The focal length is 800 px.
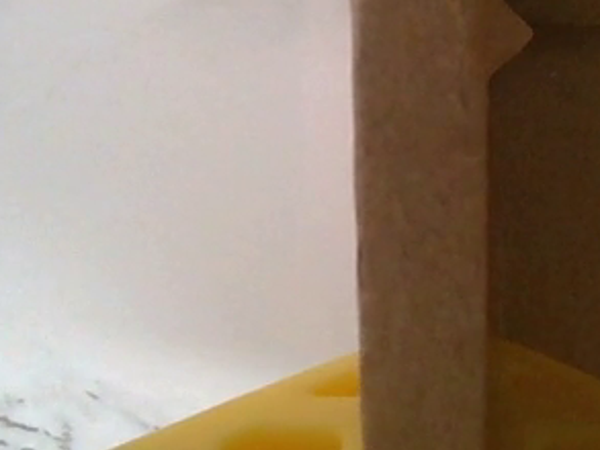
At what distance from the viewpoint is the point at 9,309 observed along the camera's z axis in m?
0.156

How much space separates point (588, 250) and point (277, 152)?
2.12 inches

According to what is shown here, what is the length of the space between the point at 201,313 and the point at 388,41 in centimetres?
10.0

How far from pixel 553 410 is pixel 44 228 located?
0.349 feet

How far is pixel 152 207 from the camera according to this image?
5.67 inches

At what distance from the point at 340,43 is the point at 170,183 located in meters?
0.038

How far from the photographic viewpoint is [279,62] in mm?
134

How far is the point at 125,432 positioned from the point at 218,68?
0.064 m

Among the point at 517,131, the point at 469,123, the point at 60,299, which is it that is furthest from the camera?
the point at 60,299

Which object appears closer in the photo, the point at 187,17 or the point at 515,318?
the point at 515,318

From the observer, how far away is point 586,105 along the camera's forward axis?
0.105 m

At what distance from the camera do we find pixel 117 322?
14.7cm

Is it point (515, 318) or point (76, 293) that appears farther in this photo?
point (76, 293)

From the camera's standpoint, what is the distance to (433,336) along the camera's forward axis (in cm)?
5.0

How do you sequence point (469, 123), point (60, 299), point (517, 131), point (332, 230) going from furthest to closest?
point (60, 299) → point (332, 230) → point (517, 131) → point (469, 123)

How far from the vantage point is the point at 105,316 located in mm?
148

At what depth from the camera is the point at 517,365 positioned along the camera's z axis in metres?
0.083

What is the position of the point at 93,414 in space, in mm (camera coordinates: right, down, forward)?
(-35, 32, 149)

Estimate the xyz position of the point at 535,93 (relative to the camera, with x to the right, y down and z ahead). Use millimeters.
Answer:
(33, -18, 107)

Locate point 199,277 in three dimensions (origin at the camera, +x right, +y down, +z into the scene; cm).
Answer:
(-1.6, 0.8, 14.1)

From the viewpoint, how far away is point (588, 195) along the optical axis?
0.106 meters

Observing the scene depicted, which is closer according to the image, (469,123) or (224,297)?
(469,123)

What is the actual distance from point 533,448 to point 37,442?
109mm
